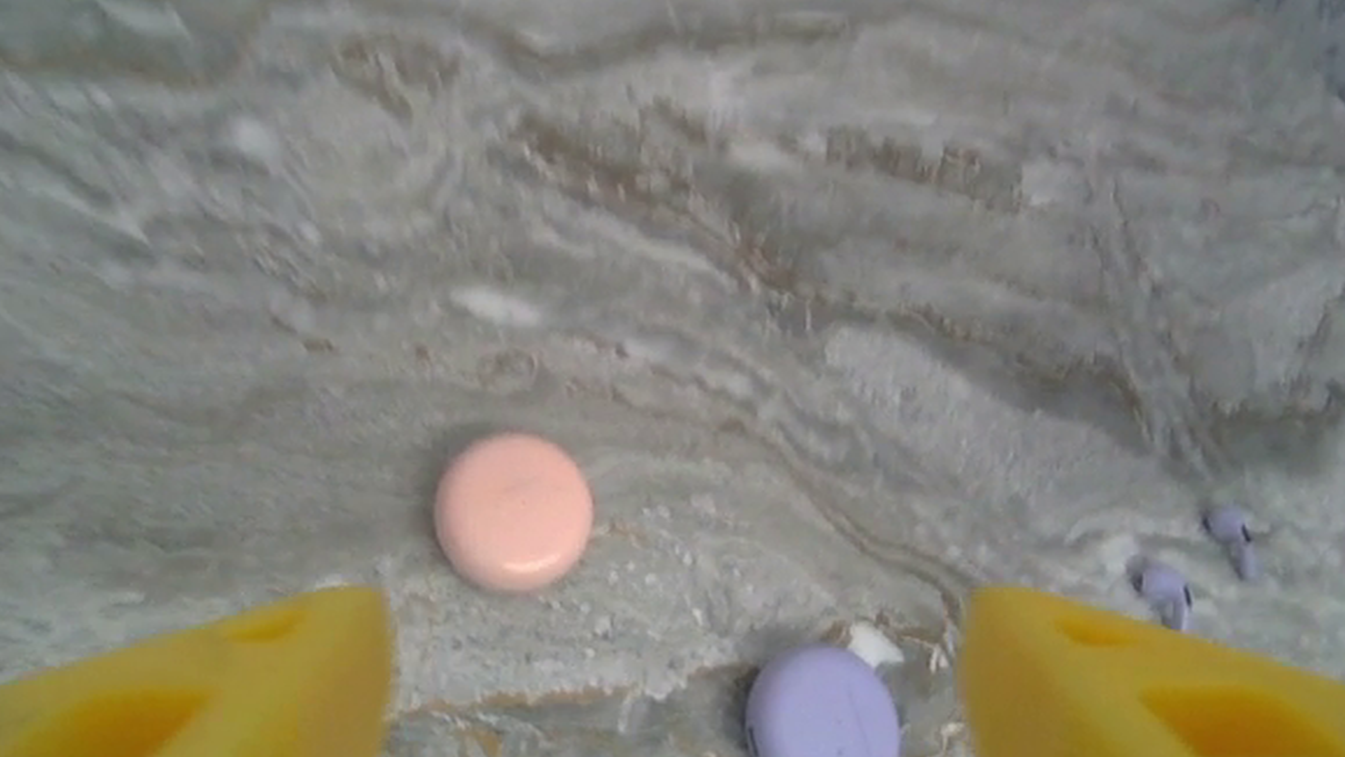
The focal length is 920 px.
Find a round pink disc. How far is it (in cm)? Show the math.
Pixel: (512, 512)
Edge pixels: (455, 456), (569, 570)
Size in pixels = √((569 - 455)² + (570 - 456)²) = 161 px
True size ≈ 4.9 cm
Distance = focal length · true size / size in pixels = 920 · 4.9 / 161 = 28.0 cm
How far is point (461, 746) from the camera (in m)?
0.258
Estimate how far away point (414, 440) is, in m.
0.300
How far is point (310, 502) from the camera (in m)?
0.279
